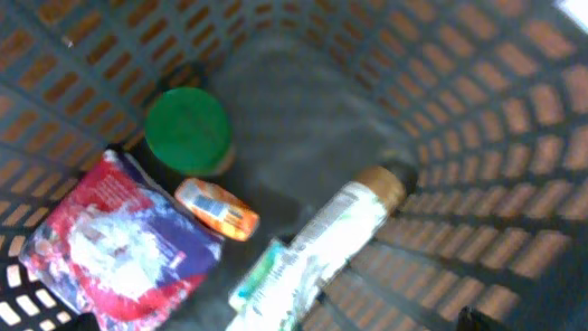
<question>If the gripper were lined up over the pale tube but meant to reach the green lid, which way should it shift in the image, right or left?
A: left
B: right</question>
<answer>A</answer>
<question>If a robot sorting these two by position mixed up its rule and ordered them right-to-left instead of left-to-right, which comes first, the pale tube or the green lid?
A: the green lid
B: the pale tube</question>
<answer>B</answer>
